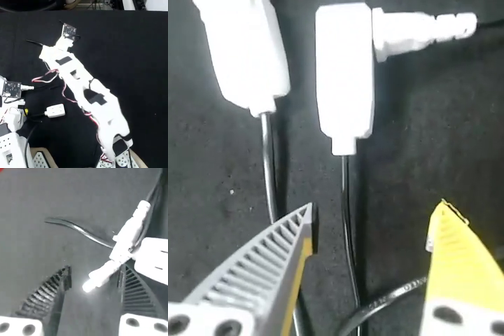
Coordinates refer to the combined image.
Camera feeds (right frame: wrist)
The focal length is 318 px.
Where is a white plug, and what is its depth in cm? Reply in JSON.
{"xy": [422, 29], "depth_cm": 11.6}
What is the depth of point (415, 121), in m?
0.14
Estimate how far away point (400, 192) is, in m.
0.14
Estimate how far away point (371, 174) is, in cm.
13.9
